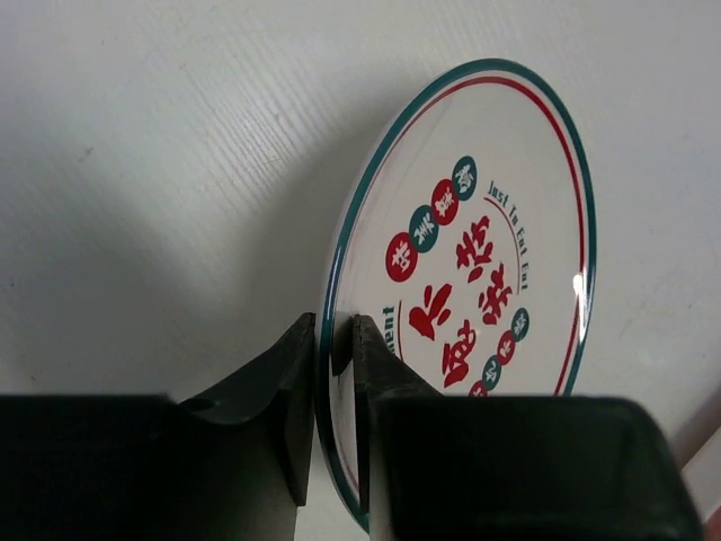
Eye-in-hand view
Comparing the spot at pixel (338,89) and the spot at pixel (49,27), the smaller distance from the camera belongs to the spot at pixel (49,27).
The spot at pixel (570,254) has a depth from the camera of twenty-four centimetres.
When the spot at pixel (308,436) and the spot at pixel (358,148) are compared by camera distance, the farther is the spot at pixel (358,148).
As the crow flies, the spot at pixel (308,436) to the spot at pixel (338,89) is fourteen centimetres.
